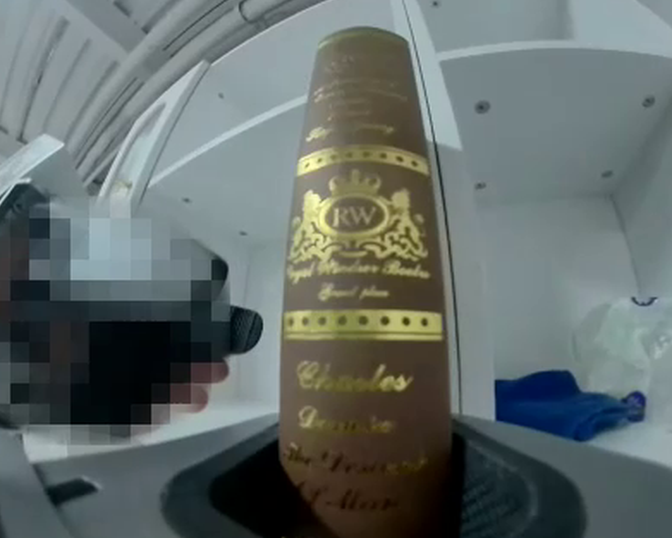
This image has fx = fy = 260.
How much farther into the scene does the blue cloth at (566, 404) lie than the book at (368, 332)?
Estimated 6.2 cm.
What's the spatial distance between the book at (368, 332) and the blue cloth at (566, 404)?
~18.8 cm
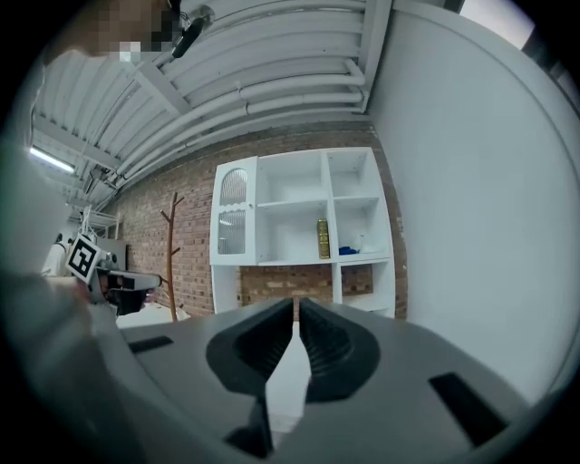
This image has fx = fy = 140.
How much farther into the scene does the spot at (326, 291) lie than the spot at (376, 274)?
Estimated 16.0 cm.
What's the spatial distance between the brown book at (323, 238) and the spot at (237, 130)?
~149.3 cm
